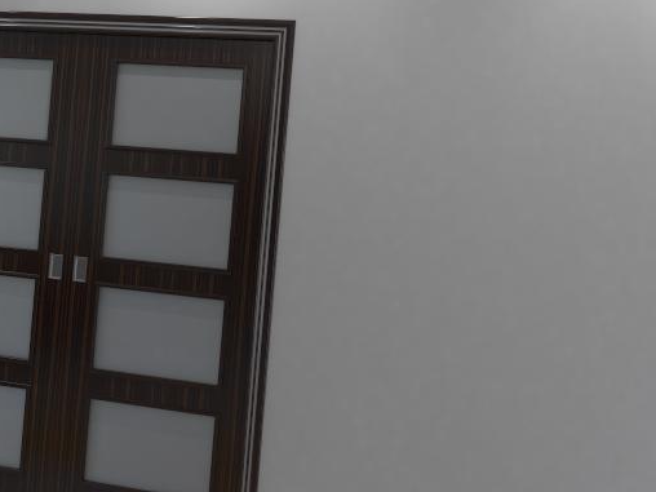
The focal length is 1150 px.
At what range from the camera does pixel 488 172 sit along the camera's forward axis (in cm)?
414

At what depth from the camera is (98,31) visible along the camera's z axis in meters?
4.51

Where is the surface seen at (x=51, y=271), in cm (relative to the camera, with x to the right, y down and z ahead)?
(-113, 11, 463)

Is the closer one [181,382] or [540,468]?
[540,468]

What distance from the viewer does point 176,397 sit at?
4485 millimetres

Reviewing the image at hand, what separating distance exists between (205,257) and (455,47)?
1.25 meters

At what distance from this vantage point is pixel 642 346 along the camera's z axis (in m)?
4.02

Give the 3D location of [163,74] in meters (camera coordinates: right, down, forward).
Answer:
(-0.65, -0.68, 4.49)

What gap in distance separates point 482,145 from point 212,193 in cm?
106

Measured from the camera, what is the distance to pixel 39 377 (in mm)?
4633

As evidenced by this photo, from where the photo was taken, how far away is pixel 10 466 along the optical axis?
15.4 ft

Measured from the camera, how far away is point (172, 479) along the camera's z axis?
4513 mm

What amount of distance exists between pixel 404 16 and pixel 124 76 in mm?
1159

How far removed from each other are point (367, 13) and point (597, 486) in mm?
1873

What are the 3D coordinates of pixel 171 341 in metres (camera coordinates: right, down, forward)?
(-0.62, 0.37, 4.50)

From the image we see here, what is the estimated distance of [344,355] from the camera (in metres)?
4.29

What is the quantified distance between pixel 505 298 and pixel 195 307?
120cm

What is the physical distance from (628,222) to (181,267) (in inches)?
66.0

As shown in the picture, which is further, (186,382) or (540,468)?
(186,382)

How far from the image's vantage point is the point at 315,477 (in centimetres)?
433
